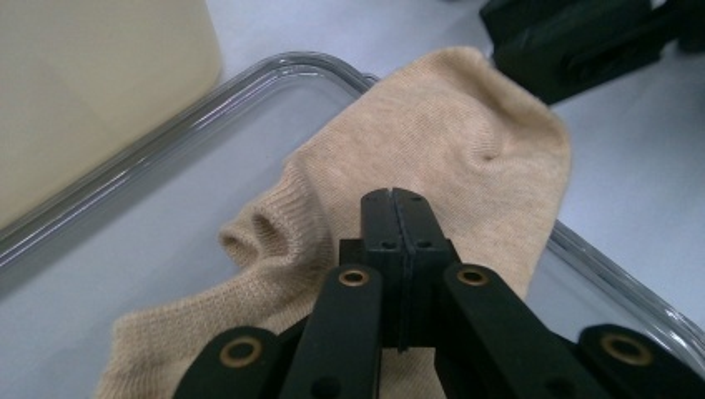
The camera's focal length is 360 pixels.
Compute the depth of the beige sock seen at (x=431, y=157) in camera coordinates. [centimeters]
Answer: Depth: 10.0 centimeters.
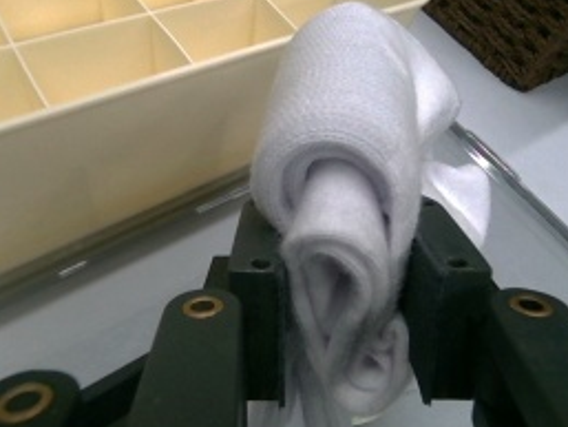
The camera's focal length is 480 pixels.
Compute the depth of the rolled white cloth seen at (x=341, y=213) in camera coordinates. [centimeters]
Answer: Depth: 7.7 centimeters.
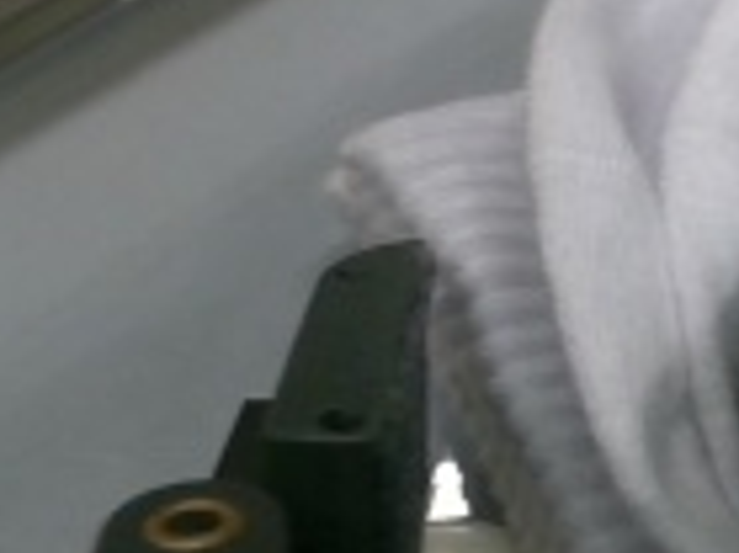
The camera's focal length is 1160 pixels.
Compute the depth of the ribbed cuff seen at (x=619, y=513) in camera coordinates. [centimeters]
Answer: Depth: 9.1 centimeters.
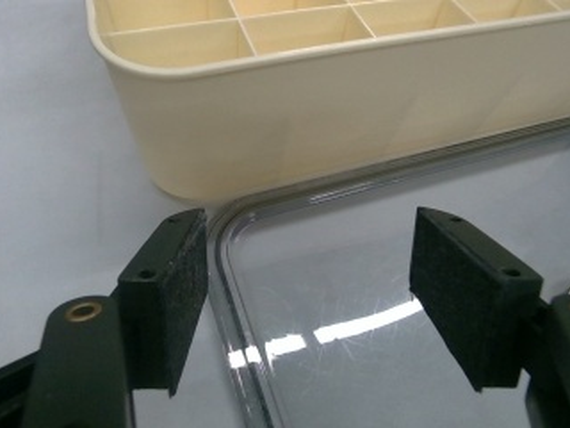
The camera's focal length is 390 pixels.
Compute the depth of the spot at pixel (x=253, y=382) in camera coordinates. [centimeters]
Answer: Depth: 13.9 centimeters.
